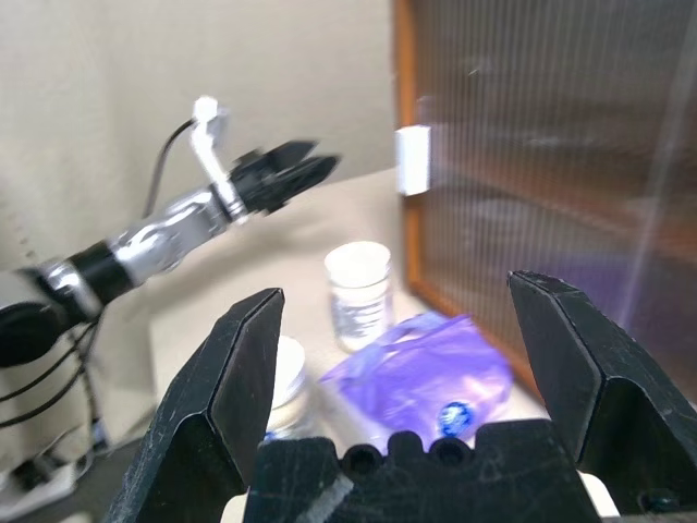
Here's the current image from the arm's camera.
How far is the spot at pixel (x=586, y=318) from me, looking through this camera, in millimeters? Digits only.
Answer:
78
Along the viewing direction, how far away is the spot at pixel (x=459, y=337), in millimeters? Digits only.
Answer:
280
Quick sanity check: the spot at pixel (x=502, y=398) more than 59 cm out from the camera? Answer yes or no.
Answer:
No.
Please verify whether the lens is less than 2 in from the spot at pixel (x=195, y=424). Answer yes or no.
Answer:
No.
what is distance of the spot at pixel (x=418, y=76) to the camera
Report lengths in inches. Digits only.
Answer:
14.6
